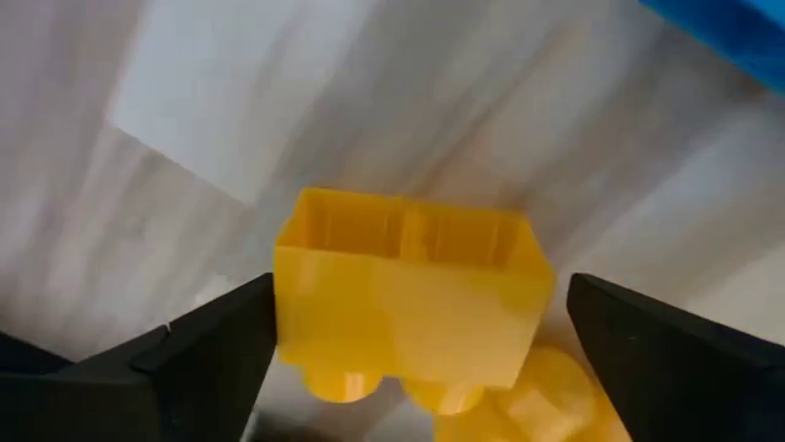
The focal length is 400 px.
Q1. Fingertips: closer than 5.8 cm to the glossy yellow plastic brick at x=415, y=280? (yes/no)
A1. Yes.

